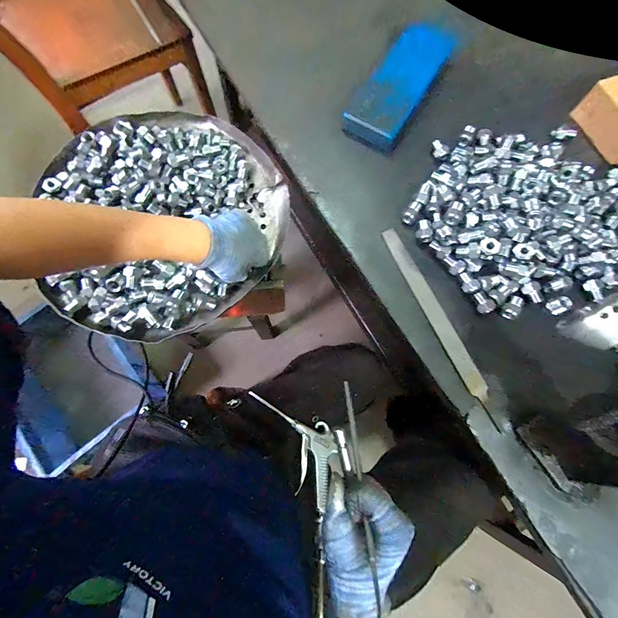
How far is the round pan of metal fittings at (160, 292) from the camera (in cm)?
49.6
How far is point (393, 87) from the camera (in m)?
0.502
